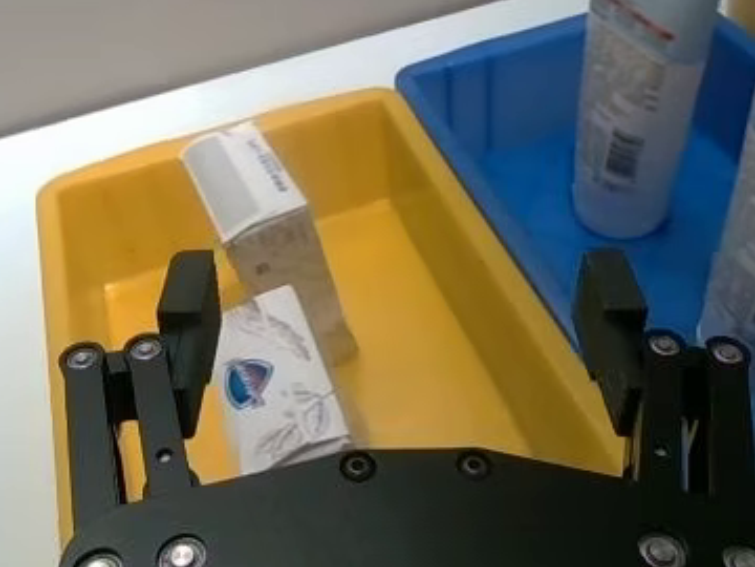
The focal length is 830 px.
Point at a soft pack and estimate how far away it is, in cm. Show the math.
Pixel: (277, 374)
Edge pixels: (220, 393), (321, 365)
Size in pixels = √((321 - 220)² + (393 - 365)²) = 105 px
Actual size ≈ 3.2 cm
Distance = focal length × actual size / size in pixels = 830 × 3.2 / 105 = 25.3 cm
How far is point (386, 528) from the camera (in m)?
0.110
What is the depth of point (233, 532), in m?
0.110
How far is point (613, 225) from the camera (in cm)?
42.9
